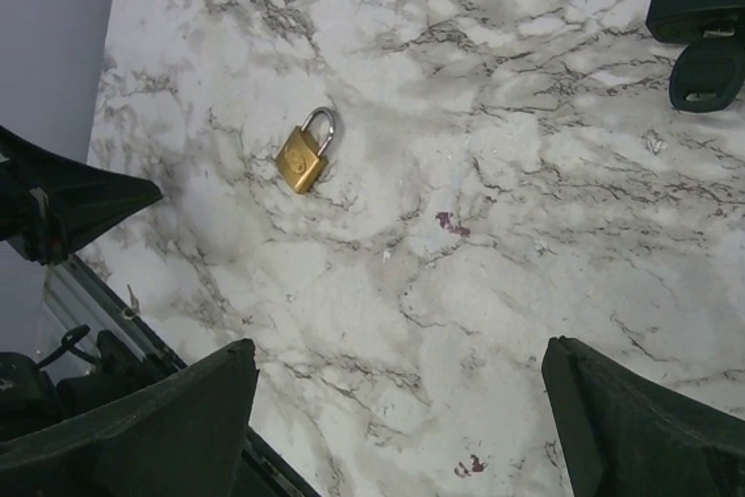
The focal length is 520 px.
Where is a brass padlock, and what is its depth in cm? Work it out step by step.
Position in the image: (302, 159)
Endpoints: (287, 181), (333, 112)
Apparent span = √((333 − 287)² + (181 − 112)²) = 83 px
Actual span ≈ 5.7 cm
Depth = focal length × actual span / apparent span = 520 × 5.7 / 83 = 35.7 cm
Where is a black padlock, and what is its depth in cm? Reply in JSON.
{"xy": [716, 8], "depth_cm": 18.3}
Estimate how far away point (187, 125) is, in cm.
46.1
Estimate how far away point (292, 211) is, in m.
0.372
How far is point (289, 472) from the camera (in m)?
0.377
